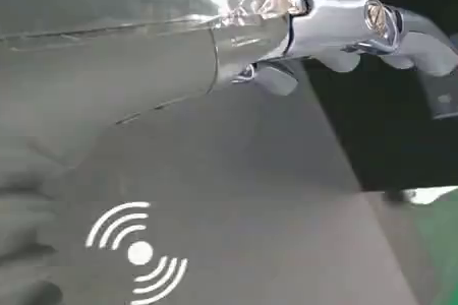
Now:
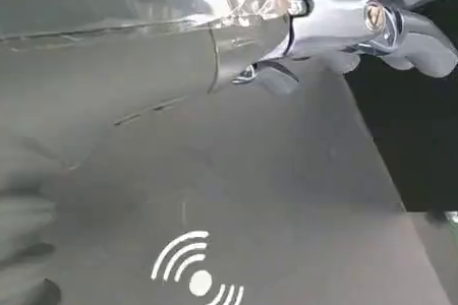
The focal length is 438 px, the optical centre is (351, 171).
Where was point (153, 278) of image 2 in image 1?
[89, 245]
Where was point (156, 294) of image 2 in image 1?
[94, 263]
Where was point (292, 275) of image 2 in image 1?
[240, 249]
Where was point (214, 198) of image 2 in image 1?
[156, 170]
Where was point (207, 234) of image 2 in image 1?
[148, 205]
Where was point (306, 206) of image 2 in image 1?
[256, 182]
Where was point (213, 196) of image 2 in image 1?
[155, 168]
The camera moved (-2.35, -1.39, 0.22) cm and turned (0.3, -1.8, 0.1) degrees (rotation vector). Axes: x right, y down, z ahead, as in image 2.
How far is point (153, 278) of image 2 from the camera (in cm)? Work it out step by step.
In image 1: (89, 245)
Lens distortion: small
Without the rotation = (89, 245) rotated by (-0.3, 1.8, -0.1) degrees = (107, 246)
Parallax in x = 107 - 153 = -46 px
Pixels from centre = 107 - 351 = -244 px
Depth = (focal length * move right - pixels from centre * move ahead) / parallax = (438 * (-2.35) - (-244) * 0.22) / (-46) = (-1029.3 - (-53.68)) / (-46) = -975.62 / (-46) = 21.2 cm
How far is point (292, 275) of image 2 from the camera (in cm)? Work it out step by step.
In image 1: (240, 249)
Lens distortion: small
Without the rotation = (240, 249) rotated by (-0.3, 1.8, -0.1) degrees = (255, 251)
Parallax in x = 255 - 292 = -37 px
Pixels from centre = 255 - 351 = -96 px
Depth = (focal length * move right - pixels from centre * move ahead) / parallax = (438 * (-2.35) - (-96) * 0.22) / (-37) = (-1029.3 - (-21.12)) / (-37) = -1008.18 / (-37) = 27.2 cm
